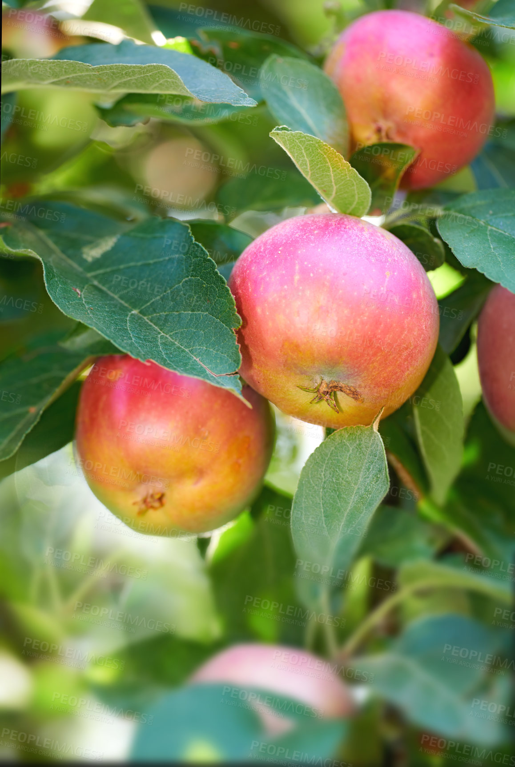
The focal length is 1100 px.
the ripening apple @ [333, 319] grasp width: 7.1 cm
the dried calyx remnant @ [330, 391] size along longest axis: 2.1 cm
